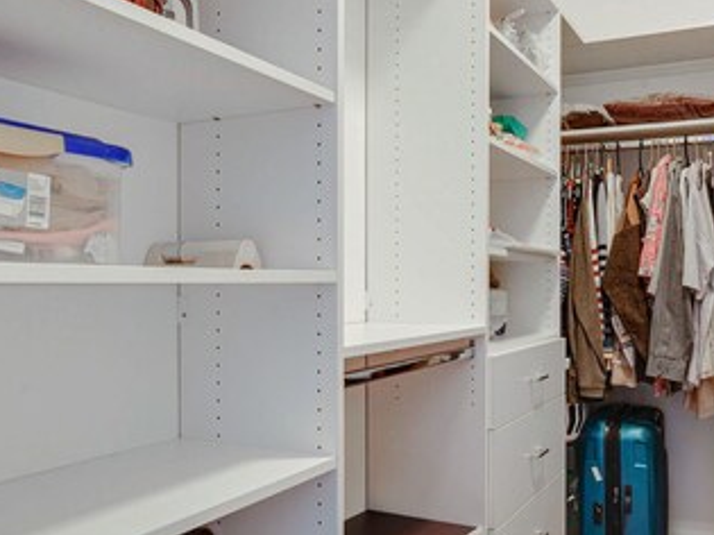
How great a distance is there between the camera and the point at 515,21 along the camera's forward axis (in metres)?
2.20

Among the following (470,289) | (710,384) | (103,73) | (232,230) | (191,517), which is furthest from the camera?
(710,384)

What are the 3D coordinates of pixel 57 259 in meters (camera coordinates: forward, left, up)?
(0.85, 0.33, 0.01)

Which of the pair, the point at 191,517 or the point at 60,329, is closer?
the point at 191,517

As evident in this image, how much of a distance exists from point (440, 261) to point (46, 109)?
3.01 feet

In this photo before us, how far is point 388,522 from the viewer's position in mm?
1746

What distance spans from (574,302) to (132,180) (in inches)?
65.2

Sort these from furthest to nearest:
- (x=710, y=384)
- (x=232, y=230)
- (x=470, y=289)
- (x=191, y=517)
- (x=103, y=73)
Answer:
(x=710, y=384) → (x=470, y=289) → (x=232, y=230) → (x=103, y=73) → (x=191, y=517)

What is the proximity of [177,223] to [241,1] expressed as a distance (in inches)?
16.2

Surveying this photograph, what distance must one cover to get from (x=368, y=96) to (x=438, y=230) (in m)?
0.43

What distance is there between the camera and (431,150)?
1.73 meters

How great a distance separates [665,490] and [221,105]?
2.11 m

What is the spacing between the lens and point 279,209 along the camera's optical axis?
119 centimetres

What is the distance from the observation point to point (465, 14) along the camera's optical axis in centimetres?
169

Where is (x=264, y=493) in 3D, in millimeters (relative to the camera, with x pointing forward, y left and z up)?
(995, 123, -322)

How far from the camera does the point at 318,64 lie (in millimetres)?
1143

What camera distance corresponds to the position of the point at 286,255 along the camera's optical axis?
1181 millimetres

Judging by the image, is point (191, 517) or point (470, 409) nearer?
point (191, 517)

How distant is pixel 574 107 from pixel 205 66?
1.90 meters

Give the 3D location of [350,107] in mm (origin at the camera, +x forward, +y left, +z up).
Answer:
(1820, 4, 422)

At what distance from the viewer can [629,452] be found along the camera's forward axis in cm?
231

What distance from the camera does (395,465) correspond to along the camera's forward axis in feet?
5.91

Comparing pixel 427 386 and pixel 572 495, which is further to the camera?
pixel 572 495
